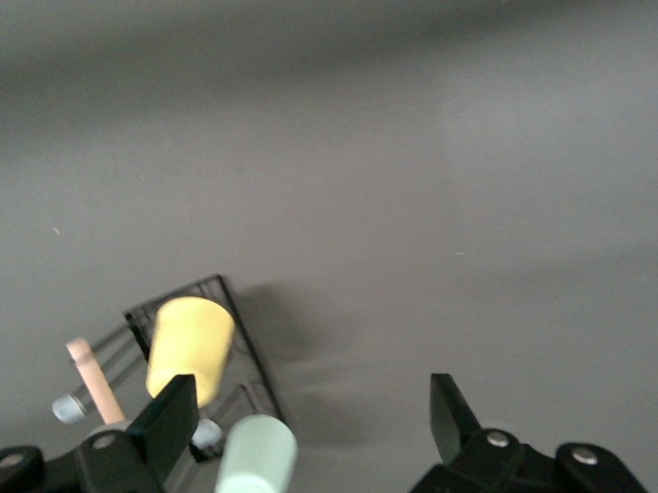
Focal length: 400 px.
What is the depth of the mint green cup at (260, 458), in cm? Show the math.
Actual span ≈ 7.5 cm
Edge pixels: (224, 450), (294, 466)
Span in pixels = sqrt((294 - 224)^2 + (466 - 450)^2) = 72 px
Depth = focal length * actual span / span in pixels = 400 * 7.5 / 72 = 41.7 cm
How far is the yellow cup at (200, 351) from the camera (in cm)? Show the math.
Actual span ≈ 7.2 cm
Edge pixels: (152, 342), (228, 357)
Span in pixels = sqrt((228 - 152)^2 + (357 - 342)^2) = 77 px
Depth = focal length * actual span / span in pixels = 400 * 7.2 / 77 = 37.4 cm
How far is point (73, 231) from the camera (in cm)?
48.1
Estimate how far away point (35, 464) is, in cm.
9.6
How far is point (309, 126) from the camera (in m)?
0.45
